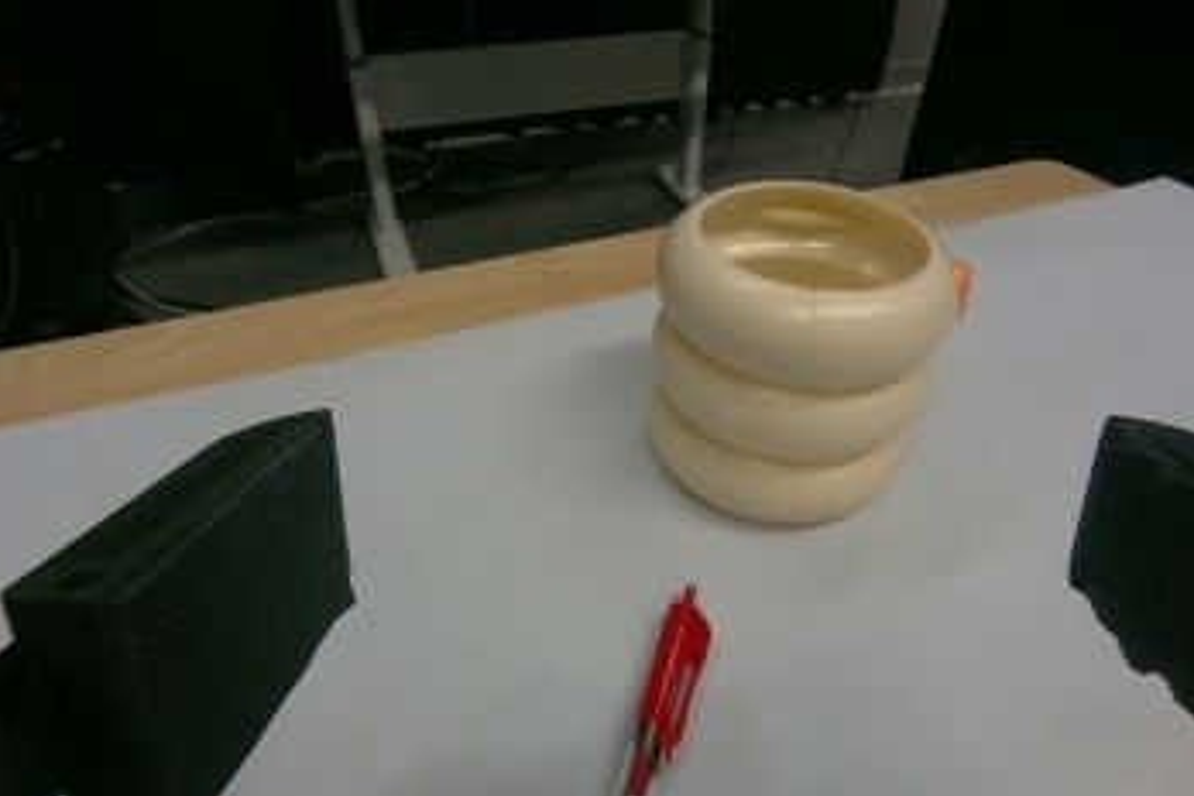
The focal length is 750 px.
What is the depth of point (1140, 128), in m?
1.011
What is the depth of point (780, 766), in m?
0.217
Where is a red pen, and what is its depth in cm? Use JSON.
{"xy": [681, 653], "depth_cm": 23.4}
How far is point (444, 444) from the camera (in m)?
0.314
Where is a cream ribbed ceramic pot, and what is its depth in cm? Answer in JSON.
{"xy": [828, 262], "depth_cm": 29.6}
